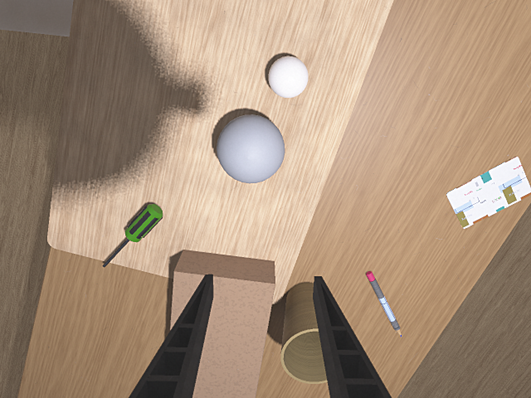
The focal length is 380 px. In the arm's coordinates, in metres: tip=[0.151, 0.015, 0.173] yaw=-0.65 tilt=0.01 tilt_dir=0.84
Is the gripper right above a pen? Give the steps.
Pen: pixel (383, 302)
Spot straight below the gripper: (265, 139)
Gap right in the image ≈ 0.156 m
Gap up in the image ≈ -0.220 m
Image right, in the arm's axes = (cos(yaw), sin(yaw)) = (cos(-0.65), sin(-0.65)) = (0.796, -0.605)
Image up, in the arm's axes = (-sin(yaw), cos(yaw)) = (0.605, 0.796)
Move = gap right · image right + gap up · image up = 0.156 · (0.796, -0.605) + (-0.220) · (0.605, 0.796) = (-0.009, -0.269) m
Target = tip + move = (0.151, 0.015) + (-0.009, -0.269) = (0.142, -0.254) m
Length of the move = √((-0.009)² + (-0.269)²) = 0.269 m
Lined up (within 0.02 m)? 0.269 ≥ 0.02, so no
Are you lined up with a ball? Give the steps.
Ball: pixel (250, 148)
Spot straight below the gripper: (265, 139)
Gap right in the image ≈ -0.013 m
Gap up in the image ≈ -0.007 m
Image right, in the arm's axes = (cos(yaw), sin(yaw)) = (cos(-0.65), sin(-0.65)) = (0.796, -0.605)
Image up, in the arm's axes = (-sin(yaw), cos(yaw)) = (0.605, 0.796)
Move = gap right · image right + gap up · image up = -0.013 · (0.796, -0.605) + (-0.007) · (0.605, 0.796) = (-0.015, 0.002) m
Target = tip + move = (0.151, 0.015) + (-0.015, 0.002) = (0.136, 0.017) m
Length of the move = √((-0.015)² + 0.002²) = 0.015 m
Lined up (within 0.02 m)? 0.015 < 0.02, so yes
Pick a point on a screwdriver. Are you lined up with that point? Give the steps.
Screwdriver: pixel (140, 226)
Spot straight below the gripper: (265, 139)
Gap right in the image ≈ -0.141 m
Gap up in the image ≈ -0.111 m
Image right, in the arm's axes = (cos(yaw), sin(yaw)) = (cos(-0.65), sin(-0.65)) = (0.796, -0.605)
Image up, in the arm's axes = (-sin(yaw), cos(yaw)) = (0.605, 0.796)
Move = gap right · image right + gap up · image up = -0.141 · (0.796, -0.605) + (-0.111) · (0.605, 0.796) = (-0.179, -0.003) m
Target = tip + move = (0.151, 0.015) + (-0.179, -0.003) = (-0.028, 0.012) m
Length of the move = √((-0.179)² + (-0.003)²) = 0.179 m
Lined up (within 0.02 m)? 0.179 ≥ 0.02, so no
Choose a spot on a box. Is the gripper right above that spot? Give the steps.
Box: pixel (228, 319)
Spot straight below the gripper: (265, 139)
Gap right in the image ≈ -0.039 m
Gap up in the image ≈ -0.214 m
Image right, in the arm's axes = (cos(yaw), sin(yaw)) = (cos(-0.65), sin(-0.65)) = (0.796, -0.605)
Image up, in the arm's axes = (-sin(yaw), cos(yaw)) = (0.605, 0.796)
Move = gap right · image right + gap up · image up = -0.039 · (0.796, -0.605) + (-0.214) · (0.605, 0.796) = (-0.161, -0.147) m
Target = tip + move = (0.151, 0.015) + (-0.161, -0.147) = (-0.010, -0.132) m
Length of the move = √((-0.161)² + (-0.147)²) = 0.218 m
Lined up (within 0.02 m)? 0.218 ≥ 0.02, so no
